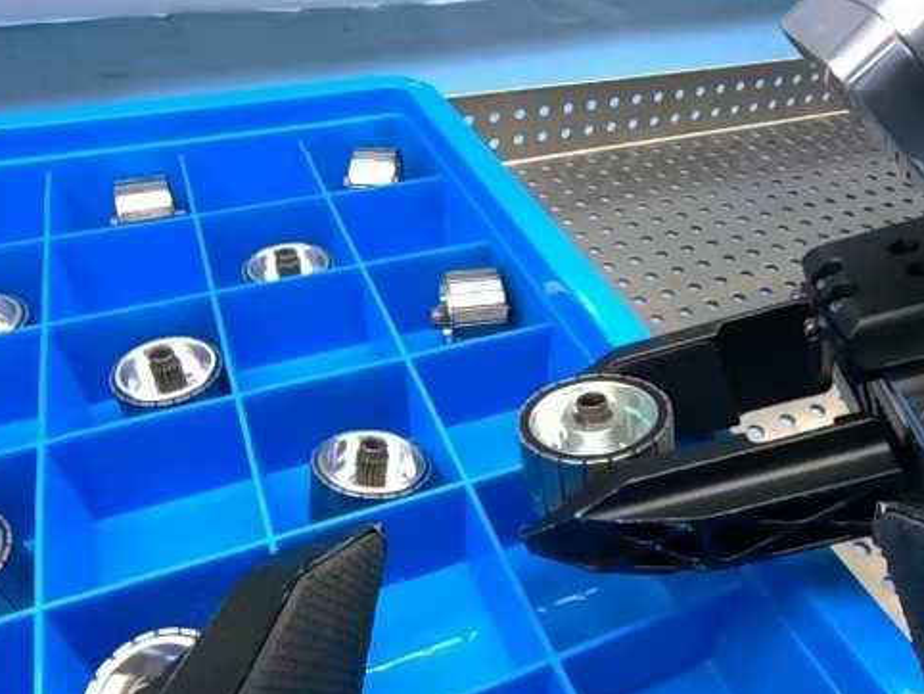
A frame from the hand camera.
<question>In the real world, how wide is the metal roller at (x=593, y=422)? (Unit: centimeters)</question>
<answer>Something like 3.4 centimeters.</answer>
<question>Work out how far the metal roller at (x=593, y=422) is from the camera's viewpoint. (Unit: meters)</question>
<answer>Close to 0.166 meters.</answer>
